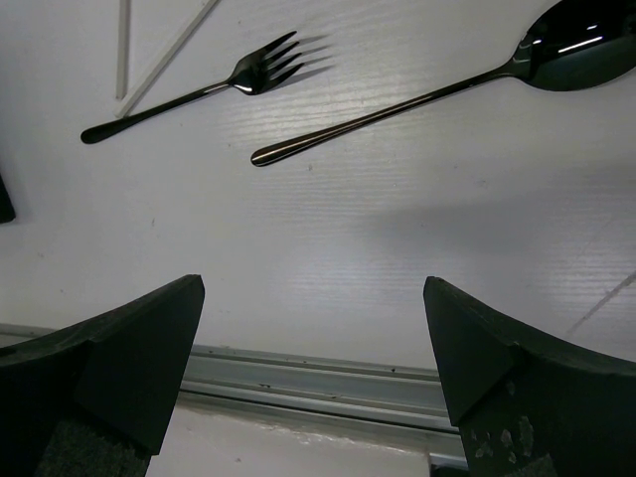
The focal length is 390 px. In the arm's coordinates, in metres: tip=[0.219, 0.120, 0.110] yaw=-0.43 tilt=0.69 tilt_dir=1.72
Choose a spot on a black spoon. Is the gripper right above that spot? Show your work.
Black spoon: pixel (579, 47)
Spot straight below the gripper: (384, 223)
Error right in the image ≈ 0.084 m
Error up in the image ≈ 0.089 m
Image right, in the arm's axes = (cos(yaw), sin(yaw)) = (cos(-0.43), sin(-0.43)) = (0.909, -0.417)
Image up, in the arm's axes = (-sin(yaw), cos(yaw)) = (0.417, 0.909)
Move = error right × image right + error up × image up = 0.084 × (0.909, -0.417) + 0.089 × (0.417, 0.909) = (0.113, 0.046) m
New position = tip + move = (0.219, 0.120) + (0.113, 0.046) = (0.332, 0.166) m
Distance to move = √(0.113² + 0.046²) = 0.122 m
Lined up (within 0.02 m)? 0.122 ≥ 0.02, so no
